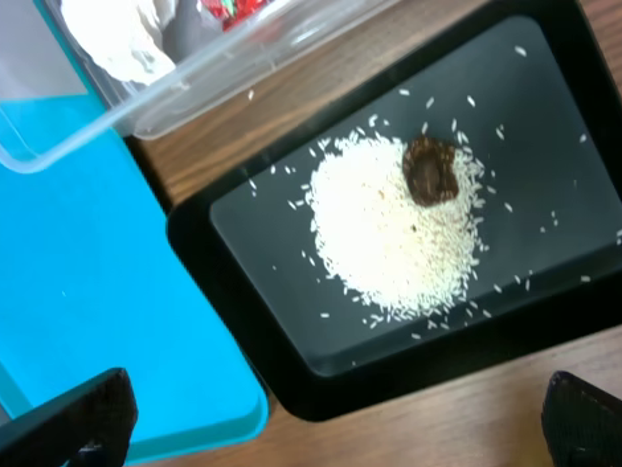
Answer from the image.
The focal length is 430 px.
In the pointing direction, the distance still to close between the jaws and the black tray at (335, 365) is 19.7 centimetres.
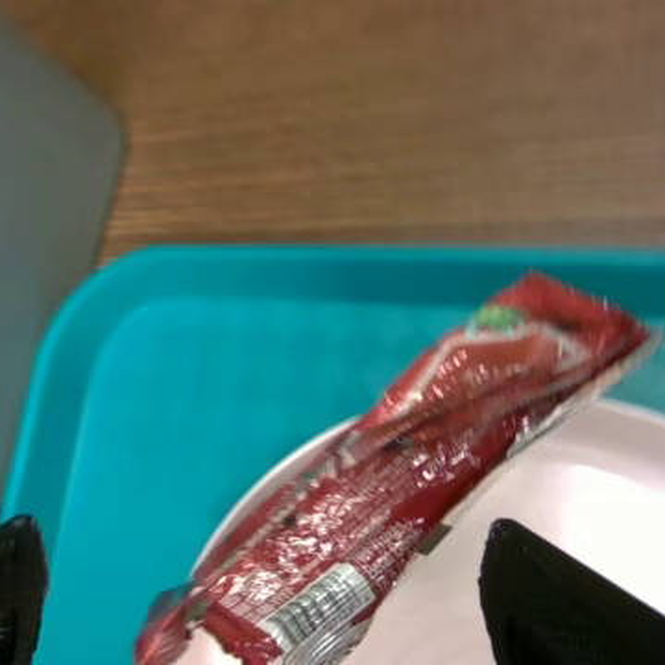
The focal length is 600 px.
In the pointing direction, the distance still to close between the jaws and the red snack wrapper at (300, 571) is 2.9 centimetres.
